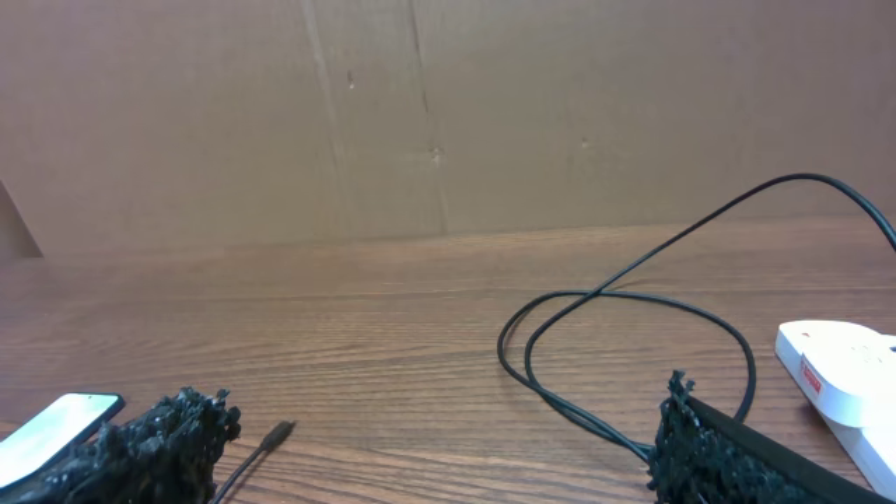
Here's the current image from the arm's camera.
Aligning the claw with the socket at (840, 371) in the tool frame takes 230 millimetres to the right and 102 millimetres down.
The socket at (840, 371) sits 287 millimetres from the gripper's fingertips.
